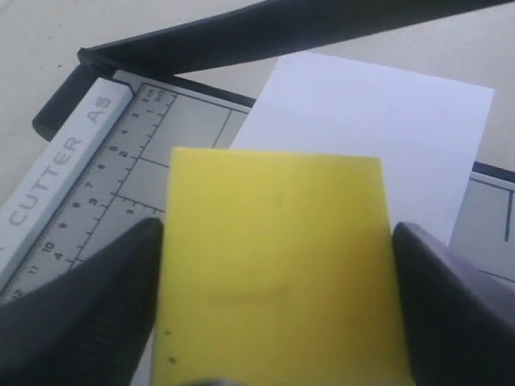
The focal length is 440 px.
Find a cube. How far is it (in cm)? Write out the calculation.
Location: (276, 226)
Opposite edges: (161, 266), (393, 266)
Size in the image = 393 - 161 = 232 px
Real size: about 5.6 cm
Depth = focal length * real size / size in the image = 440 * 5.6 / 232 = 10.6 cm
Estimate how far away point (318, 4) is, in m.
0.158
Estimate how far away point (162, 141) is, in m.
0.210
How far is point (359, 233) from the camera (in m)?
0.110
